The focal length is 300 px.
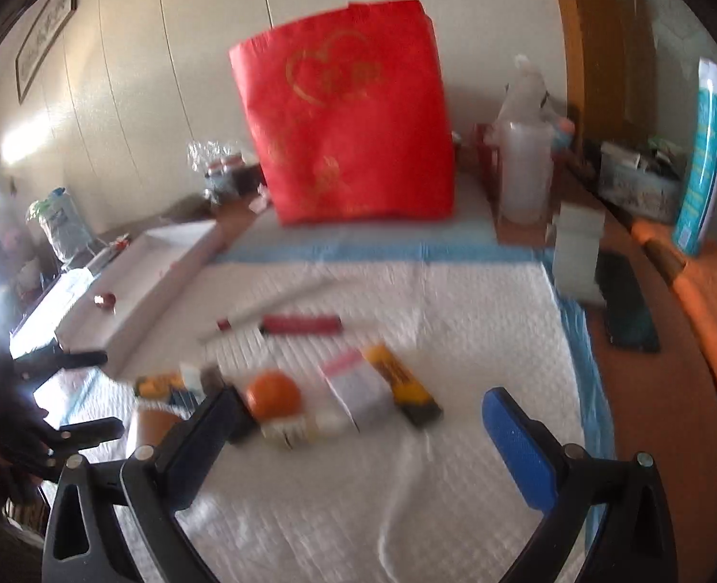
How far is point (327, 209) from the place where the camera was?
15.55 inches

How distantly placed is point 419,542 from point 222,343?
0.253m

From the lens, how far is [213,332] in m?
0.285

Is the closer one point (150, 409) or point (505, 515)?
point (505, 515)

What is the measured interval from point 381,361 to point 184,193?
1.120 m

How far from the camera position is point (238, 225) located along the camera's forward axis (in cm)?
50.3

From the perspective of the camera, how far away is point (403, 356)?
9.21 inches

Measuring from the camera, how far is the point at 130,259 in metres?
0.477

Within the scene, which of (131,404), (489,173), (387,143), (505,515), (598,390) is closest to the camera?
(505,515)

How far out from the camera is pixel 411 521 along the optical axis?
135 millimetres

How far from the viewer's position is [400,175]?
1.111ft

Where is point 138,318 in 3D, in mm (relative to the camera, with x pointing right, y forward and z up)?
(-278, 295, -31)

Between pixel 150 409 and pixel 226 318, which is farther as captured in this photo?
pixel 226 318

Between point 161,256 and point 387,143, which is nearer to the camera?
point 387,143

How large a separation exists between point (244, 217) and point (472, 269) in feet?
1.403

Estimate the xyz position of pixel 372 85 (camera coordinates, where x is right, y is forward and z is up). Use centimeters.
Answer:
(1.5, 27.1, 23.1)

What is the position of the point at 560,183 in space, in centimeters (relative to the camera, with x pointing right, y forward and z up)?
(39.4, 45.1, 21.4)

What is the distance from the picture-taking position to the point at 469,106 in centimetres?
61.2

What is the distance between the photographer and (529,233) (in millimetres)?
333

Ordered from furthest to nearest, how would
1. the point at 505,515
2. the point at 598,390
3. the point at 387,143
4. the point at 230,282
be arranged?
1. the point at 230,282
2. the point at 387,143
3. the point at 598,390
4. the point at 505,515

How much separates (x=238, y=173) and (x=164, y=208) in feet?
2.387

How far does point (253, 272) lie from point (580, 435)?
1.277 ft

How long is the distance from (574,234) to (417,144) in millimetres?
203
